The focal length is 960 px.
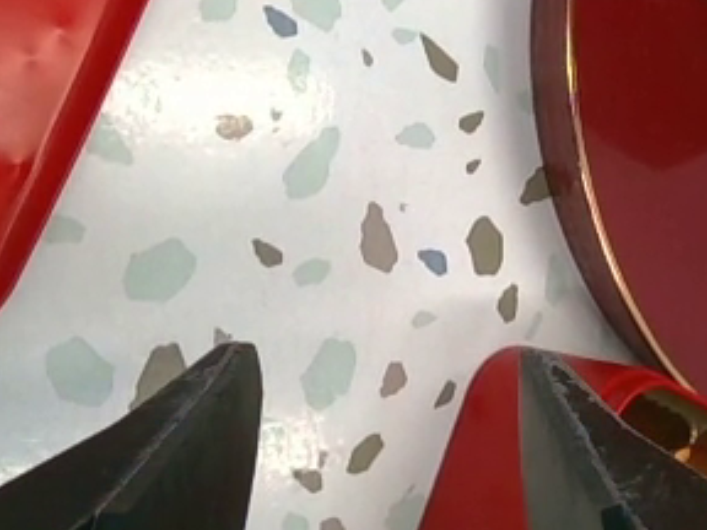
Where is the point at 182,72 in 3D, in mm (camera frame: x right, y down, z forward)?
(-43, -50, 247)

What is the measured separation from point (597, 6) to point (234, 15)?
0.13m

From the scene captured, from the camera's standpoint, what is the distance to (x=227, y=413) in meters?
0.12

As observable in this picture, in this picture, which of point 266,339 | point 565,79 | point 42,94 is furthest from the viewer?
point 565,79

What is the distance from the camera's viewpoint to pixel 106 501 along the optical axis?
3.51 inches

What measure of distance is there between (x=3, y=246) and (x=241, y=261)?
61mm

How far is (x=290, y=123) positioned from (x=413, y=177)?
43 millimetres

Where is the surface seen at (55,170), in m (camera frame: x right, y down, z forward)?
(-0.069, -0.022, 0.228)

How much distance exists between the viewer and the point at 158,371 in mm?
250

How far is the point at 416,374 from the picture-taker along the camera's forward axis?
29.2cm

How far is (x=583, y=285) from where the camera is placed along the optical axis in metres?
0.33

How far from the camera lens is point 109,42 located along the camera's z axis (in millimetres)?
233

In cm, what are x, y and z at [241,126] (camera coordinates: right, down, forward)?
(-2.9, -3.7, 25.7)

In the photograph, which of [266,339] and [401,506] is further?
[401,506]

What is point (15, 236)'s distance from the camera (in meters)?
0.23

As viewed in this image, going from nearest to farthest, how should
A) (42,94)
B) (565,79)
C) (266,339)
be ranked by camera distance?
(42,94) < (266,339) < (565,79)

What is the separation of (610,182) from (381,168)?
0.09 metres

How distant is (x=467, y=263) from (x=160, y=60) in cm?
11.3

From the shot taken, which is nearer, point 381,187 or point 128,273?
point 128,273

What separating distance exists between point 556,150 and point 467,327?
6.3cm

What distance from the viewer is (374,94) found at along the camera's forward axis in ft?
0.91

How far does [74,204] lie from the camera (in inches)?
9.31

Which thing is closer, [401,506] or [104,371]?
[104,371]
